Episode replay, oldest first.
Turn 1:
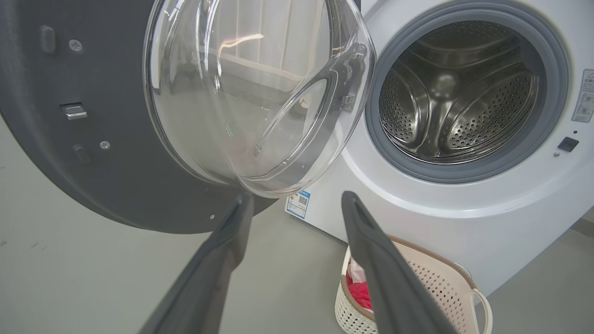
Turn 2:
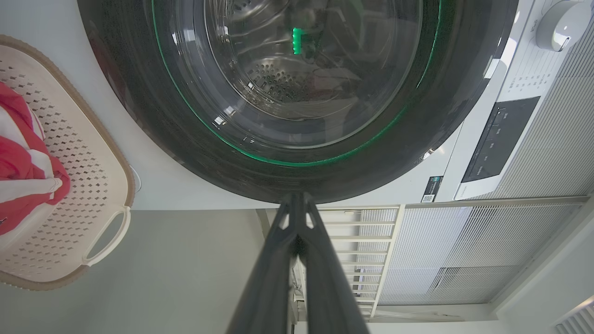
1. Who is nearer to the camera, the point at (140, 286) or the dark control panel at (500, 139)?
the dark control panel at (500, 139)
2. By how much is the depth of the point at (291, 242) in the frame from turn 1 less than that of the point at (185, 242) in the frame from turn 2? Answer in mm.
139 mm
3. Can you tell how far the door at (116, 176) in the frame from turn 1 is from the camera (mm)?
205 mm
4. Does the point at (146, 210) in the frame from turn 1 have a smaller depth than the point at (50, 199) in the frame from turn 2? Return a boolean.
true
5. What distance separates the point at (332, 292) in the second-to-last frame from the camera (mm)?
554 mm
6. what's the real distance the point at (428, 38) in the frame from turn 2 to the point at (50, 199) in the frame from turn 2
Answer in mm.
628 mm
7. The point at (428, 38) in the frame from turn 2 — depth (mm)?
276 mm
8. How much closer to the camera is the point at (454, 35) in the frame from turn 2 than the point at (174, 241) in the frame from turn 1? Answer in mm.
345 mm
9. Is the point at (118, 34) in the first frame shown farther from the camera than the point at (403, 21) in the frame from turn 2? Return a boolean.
false
